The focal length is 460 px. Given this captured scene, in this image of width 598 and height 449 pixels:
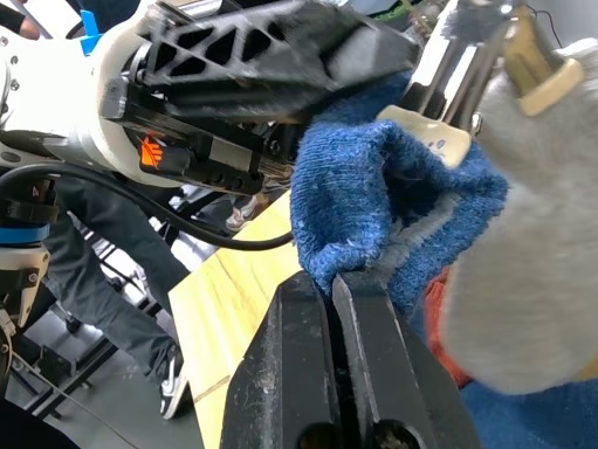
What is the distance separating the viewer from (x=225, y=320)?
0.501m

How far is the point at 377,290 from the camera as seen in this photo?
79mm

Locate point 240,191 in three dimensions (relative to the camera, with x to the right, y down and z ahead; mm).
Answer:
(-22, -12, 173)

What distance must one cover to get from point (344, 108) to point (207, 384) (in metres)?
0.399

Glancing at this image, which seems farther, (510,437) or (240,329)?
(240,329)

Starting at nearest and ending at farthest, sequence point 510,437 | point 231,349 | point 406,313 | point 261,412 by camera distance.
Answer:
point 261,412 < point 406,313 < point 510,437 < point 231,349

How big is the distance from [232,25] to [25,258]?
19.4 centimetres

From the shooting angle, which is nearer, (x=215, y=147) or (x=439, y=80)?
(x=439, y=80)

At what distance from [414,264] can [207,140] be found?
0.282 ft

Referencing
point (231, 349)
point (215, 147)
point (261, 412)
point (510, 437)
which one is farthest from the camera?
point (231, 349)

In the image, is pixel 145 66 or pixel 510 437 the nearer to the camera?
pixel 145 66

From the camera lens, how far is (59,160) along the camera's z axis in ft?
0.698

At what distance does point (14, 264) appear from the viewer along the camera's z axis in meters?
0.230

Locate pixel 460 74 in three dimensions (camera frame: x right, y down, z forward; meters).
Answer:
(0.038, -0.035, 0.109)

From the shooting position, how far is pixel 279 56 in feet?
0.333

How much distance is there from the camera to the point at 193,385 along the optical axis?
45.5cm

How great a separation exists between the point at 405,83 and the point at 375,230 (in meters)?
0.040

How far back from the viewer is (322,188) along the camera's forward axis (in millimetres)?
96

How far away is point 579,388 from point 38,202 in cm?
30.1

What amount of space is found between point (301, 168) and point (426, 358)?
4.7cm

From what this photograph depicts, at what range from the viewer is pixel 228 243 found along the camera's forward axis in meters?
0.208

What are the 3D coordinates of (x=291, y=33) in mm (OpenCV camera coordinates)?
(-2, -42, 101)

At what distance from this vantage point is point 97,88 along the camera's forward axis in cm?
16.4
